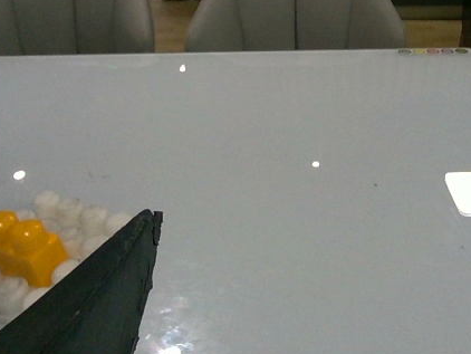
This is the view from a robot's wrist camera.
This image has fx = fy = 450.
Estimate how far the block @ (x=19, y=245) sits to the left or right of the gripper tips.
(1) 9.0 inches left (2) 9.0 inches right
(1) 9.0 inches left
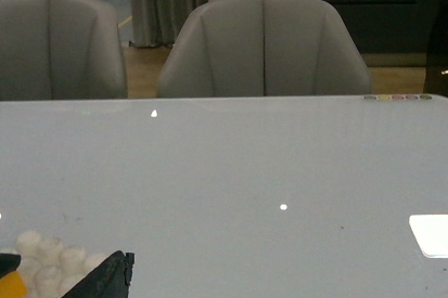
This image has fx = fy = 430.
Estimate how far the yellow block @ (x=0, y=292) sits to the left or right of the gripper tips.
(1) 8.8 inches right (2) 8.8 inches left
(2) 8.8 inches left
